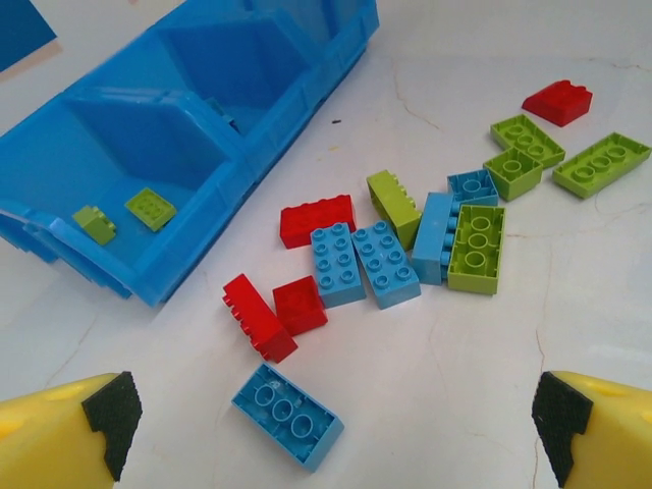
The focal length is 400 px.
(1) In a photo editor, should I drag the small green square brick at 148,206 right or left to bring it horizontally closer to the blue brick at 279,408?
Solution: Right.
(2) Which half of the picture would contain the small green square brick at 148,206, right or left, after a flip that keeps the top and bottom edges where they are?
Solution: Right.
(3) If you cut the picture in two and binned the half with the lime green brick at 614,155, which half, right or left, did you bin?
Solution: Right.
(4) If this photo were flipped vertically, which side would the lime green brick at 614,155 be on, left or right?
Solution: Right.
